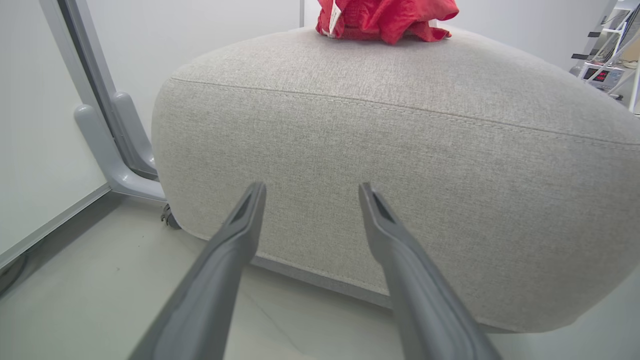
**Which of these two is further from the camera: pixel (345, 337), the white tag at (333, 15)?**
That's pixel (345, 337).

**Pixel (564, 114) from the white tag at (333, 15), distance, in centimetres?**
Roughly 25 centimetres in a straight line.

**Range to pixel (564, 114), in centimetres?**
Maybe 19 centimetres.

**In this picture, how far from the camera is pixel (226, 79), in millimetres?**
Pixel (226, 79) sits about 254 millimetres away.

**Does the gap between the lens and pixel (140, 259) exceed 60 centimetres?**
no

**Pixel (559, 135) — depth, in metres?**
Maybe 0.18 metres.

